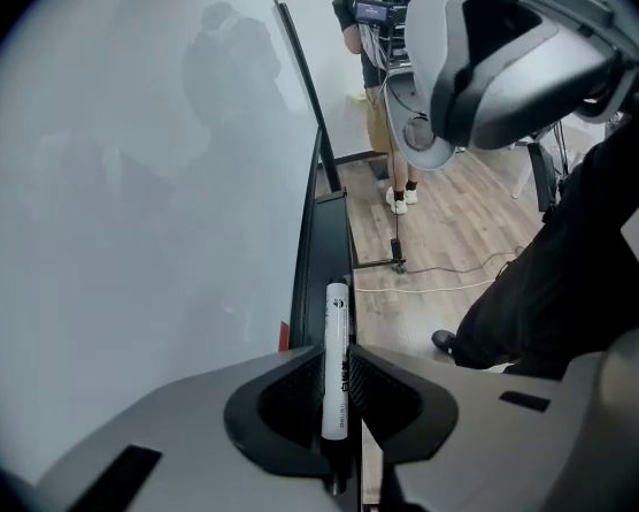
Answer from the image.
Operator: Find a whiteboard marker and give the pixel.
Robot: (336, 307)
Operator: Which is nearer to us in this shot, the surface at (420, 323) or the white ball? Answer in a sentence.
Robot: I don't see any white ball in this image.
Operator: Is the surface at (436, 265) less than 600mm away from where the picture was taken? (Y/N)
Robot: N
